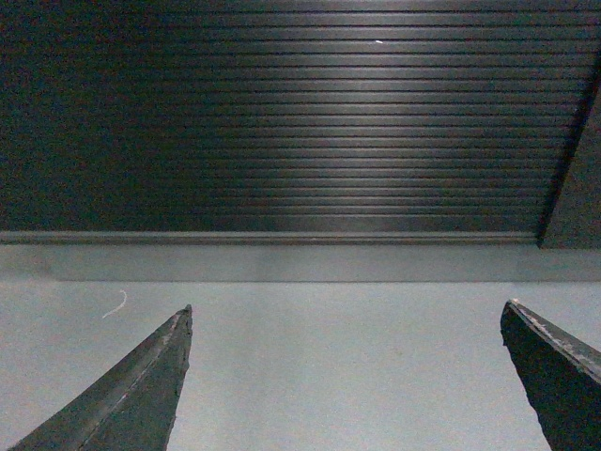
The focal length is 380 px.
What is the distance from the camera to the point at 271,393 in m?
0.724

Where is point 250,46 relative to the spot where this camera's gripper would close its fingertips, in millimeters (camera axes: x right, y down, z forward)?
(-114, -368, 590)

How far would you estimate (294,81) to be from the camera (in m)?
0.719

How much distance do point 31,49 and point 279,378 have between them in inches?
30.77

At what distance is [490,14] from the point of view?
25.97 inches

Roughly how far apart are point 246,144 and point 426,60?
383 mm

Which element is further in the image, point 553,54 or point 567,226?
point 567,226

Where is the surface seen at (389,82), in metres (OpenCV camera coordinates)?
(0.157, -0.289, 0.717)

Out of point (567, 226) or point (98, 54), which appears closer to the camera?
point (98, 54)

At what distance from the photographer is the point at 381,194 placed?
2.725 feet

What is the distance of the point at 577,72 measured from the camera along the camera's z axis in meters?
0.703

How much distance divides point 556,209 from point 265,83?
0.673 m

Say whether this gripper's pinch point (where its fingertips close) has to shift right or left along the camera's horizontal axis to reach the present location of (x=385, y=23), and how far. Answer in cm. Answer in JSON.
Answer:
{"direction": "right", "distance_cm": 13.1}

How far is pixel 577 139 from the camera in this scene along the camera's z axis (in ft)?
2.460

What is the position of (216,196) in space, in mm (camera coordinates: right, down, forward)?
(-200, -80, 829)

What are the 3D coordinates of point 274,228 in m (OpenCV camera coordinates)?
(-0.075, -0.010, 0.869)

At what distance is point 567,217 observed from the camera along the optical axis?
0.822m

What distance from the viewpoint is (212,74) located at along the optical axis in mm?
713

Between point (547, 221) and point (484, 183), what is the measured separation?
17.6 centimetres

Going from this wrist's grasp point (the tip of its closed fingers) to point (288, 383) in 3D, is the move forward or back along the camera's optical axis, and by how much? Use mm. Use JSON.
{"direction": "forward", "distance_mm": 638}

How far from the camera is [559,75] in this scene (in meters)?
0.704

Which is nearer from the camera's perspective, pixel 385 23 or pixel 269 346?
pixel 385 23

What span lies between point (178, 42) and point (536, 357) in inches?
30.17

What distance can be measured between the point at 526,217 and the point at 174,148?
30.97 inches

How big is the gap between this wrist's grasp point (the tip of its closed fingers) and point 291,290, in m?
0.872
